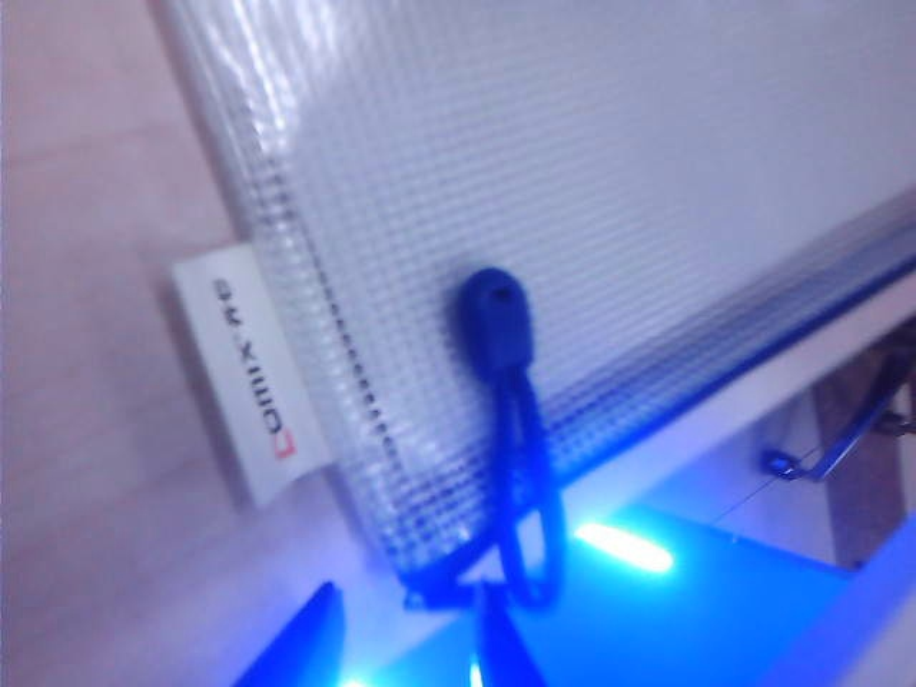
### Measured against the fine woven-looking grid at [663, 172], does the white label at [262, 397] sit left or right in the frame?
left

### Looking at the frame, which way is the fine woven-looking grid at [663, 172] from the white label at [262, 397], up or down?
up

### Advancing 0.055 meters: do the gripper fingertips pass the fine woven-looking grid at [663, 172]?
nope

